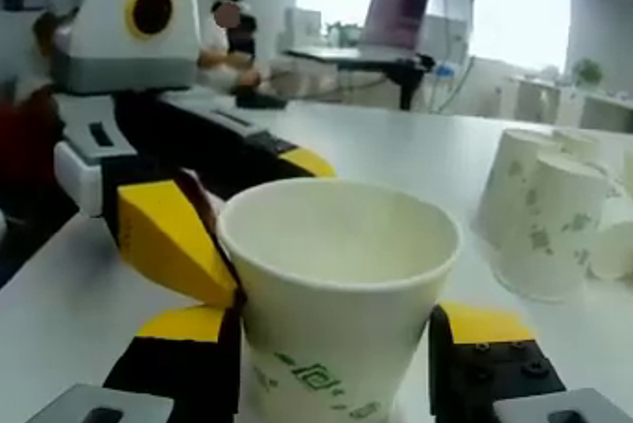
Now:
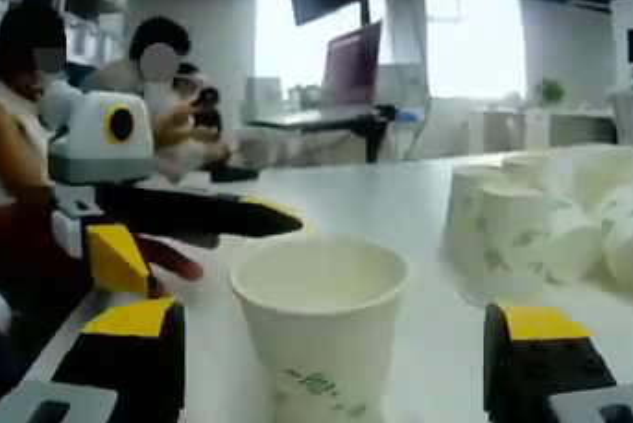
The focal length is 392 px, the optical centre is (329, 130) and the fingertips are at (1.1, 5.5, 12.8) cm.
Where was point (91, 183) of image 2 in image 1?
[107, 93]
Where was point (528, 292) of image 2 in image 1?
[566, 284]
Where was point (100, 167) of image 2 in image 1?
[119, 69]
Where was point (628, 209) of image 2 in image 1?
out of view
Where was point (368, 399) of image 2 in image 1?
[379, 397]
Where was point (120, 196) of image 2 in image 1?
[142, 114]
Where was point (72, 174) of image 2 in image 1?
[82, 79]
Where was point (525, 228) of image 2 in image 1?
[579, 211]
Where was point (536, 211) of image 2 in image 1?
[590, 194]
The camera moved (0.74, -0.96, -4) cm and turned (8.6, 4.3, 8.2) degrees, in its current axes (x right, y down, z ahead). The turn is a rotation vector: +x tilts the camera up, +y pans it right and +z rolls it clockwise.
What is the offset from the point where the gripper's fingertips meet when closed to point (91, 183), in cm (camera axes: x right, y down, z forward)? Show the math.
Match in image 1: (107, 93)
Lens distortion: too large to triangulate
Depth by eye ≈ 23.2 cm
Right of the camera ≈ -16.5 cm
Down from the camera ≈ 3.7 cm
From the fingertips = (right, down, depth) - fingertips = (-16.5, 3.7, 23.2) - (1.1, 5.5, 12.8) = (-17.6, -1.8, 10.4) cm
Would the fingertips close on that exact spot? no
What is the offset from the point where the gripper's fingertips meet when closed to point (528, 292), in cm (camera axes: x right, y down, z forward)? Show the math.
Match in image 1: (566, 284)
Lens distortion: too large to triangulate
Depth by eye ≈ 23.6 cm
Right of the camera ≈ 14.2 cm
Down from the camera ≈ 11.6 cm
From the fingertips = (right, down, depth) - fingertips = (14.2, 11.6, 23.6) - (1.1, 5.5, 12.8) = (13.1, 6.1, 10.8) cm
Would the fingertips close on that exact spot? no
